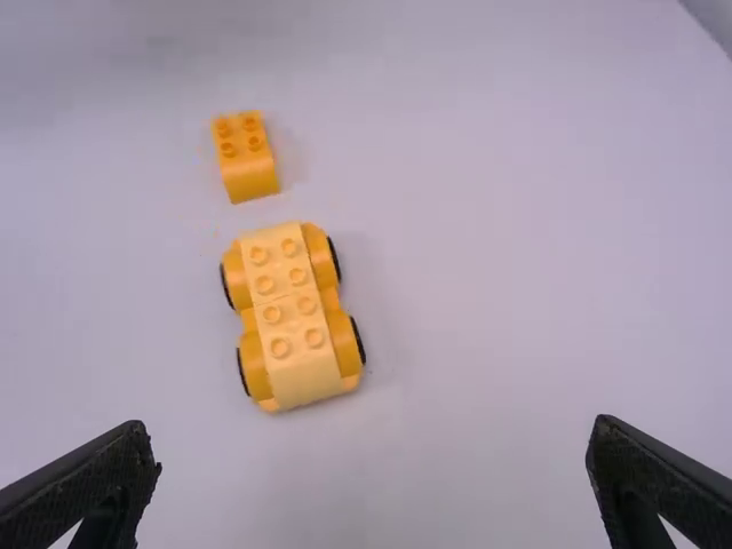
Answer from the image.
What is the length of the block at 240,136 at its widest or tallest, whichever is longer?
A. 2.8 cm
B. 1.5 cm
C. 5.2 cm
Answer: C
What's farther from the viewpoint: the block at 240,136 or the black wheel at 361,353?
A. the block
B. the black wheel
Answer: A
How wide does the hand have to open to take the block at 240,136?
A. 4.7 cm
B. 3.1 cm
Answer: B
